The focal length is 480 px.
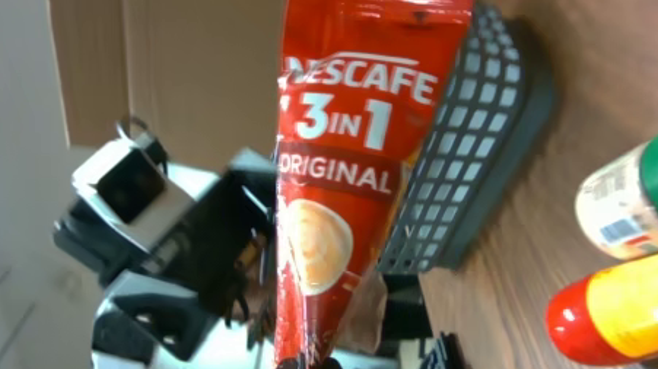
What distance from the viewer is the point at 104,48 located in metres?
0.900

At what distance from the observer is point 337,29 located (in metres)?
0.096

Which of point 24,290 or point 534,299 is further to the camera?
point 24,290

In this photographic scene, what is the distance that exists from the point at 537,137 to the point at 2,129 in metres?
2.782

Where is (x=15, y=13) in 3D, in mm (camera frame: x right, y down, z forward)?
(-1481, -806, 2193)

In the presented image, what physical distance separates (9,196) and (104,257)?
2.841 m

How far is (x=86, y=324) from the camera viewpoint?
3.183 meters

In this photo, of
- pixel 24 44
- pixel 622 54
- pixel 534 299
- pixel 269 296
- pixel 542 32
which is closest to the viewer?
pixel 269 296

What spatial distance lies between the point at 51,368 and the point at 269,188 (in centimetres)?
390.7

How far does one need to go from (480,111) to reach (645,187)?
0.241 m

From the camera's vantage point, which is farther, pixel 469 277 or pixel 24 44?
pixel 24 44

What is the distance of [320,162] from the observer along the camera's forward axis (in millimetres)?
91

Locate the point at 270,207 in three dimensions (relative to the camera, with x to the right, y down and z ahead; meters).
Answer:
(-0.042, 0.017, 0.337)

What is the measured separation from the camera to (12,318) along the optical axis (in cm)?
311.4

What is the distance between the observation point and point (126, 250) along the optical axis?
364mm

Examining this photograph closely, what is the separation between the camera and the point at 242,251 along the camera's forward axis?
0.339 meters

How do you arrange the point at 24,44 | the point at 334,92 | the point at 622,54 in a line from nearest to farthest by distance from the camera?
1. the point at 334,92
2. the point at 622,54
3. the point at 24,44

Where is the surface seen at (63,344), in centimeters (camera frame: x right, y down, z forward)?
(-192.4, 116.1, 327.8)

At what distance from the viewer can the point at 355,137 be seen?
91 mm

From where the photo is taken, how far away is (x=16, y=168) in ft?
8.479

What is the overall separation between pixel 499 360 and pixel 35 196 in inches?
113.36

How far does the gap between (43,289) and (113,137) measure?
103.08 inches

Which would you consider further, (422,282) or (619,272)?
(422,282)
